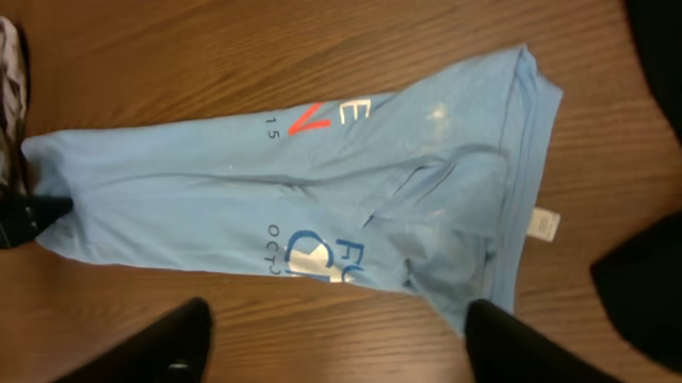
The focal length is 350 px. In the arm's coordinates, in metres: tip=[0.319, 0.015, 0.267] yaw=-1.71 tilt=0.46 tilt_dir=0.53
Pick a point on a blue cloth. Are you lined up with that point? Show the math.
Blue cloth: at (368, 192)
Going straight down, the gripper lands at: (418, 205)
Offset right in the image: about -0.054 m
Offset up in the image: about 0.013 m
Image right, in the arm's axes = (cos(yaw), sin(yaw)) = (cos(-1.71), sin(-1.71)) = (-0.139, -0.990)
Image up, in the arm's axes = (-sin(yaw), cos(yaw)) = (0.990, -0.139)
Move = offset right * image right + offset up * image up = -0.054 * (-0.139, -0.990) + 0.013 * (0.990, -0.139) = (0.020, 0.052) m
Goal = tip + move = (0.319, 0.015) + (0.020, 0.052) = (0.339, 0.067) m
Length of the move = sqrt(0.020^2 + 0.052^2) = 0.056 m
Lined up (within 0.02 m)? 0.056 >= 0.02, so no
